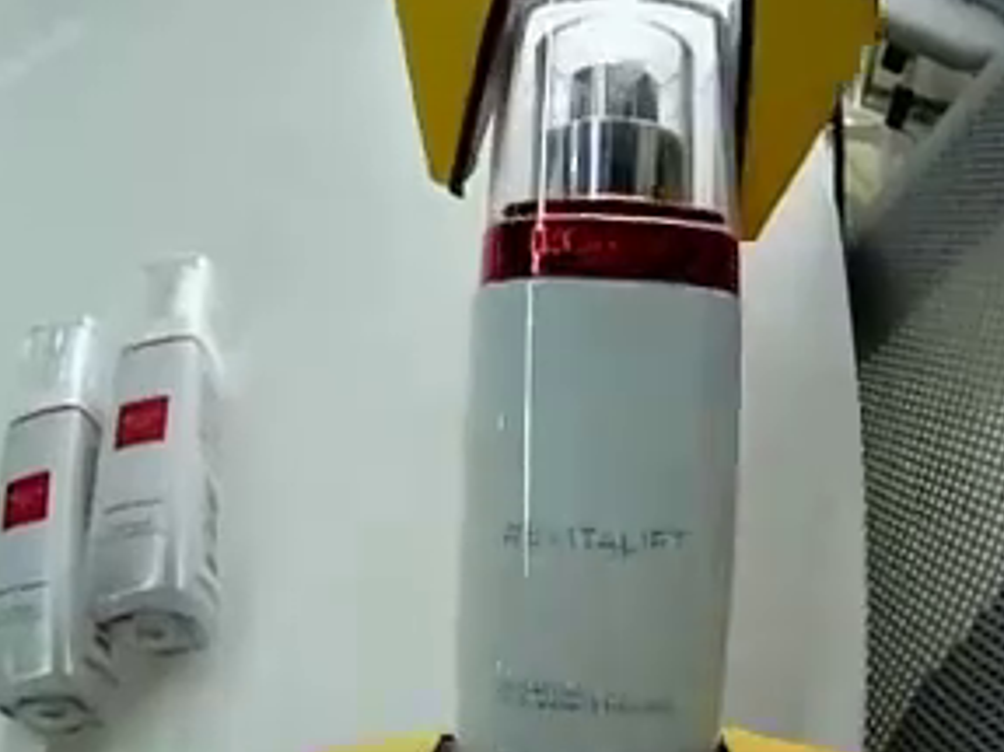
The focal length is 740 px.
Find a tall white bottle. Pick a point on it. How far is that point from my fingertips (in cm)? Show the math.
Where the fingertips would meet: pixel (544, 683), depth ~ 12.4 cm
Tall white bottle: pixel (606, 320), depth ~ 9.4 cm
Ahead = object depth - fingertip depth = 9.4 - 12.4 = -3.0 cm
Right of the fingertips ~ 0.9 cm
Down from the fingertips ~ -6.0 cm
Distance = sqrt(ahead**2 + right**2 + down**2) = sqrt((-3.0)**2 + 0.9**2 + (-6.0)**2) = 6.8 cm
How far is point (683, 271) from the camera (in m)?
0.097
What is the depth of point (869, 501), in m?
0.212
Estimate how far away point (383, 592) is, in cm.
17.1
